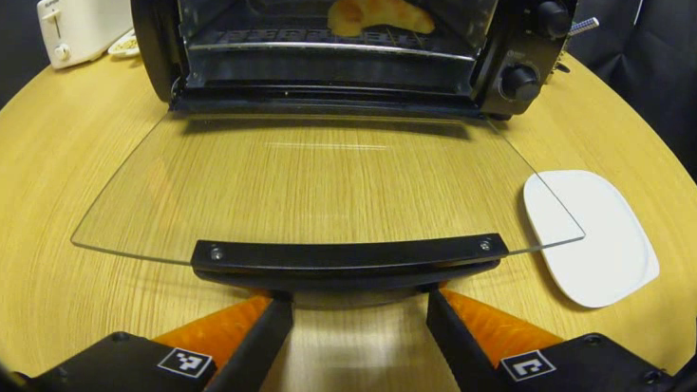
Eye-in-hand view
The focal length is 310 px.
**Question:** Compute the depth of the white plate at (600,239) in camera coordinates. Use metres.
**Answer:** 0.166

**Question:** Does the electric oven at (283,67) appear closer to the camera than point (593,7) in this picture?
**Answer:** Yes.

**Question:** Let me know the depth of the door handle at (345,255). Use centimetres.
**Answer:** 12.3

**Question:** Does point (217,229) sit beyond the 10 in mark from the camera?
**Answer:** No.

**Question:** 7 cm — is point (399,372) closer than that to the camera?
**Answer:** No.

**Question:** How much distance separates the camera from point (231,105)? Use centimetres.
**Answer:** 22.2

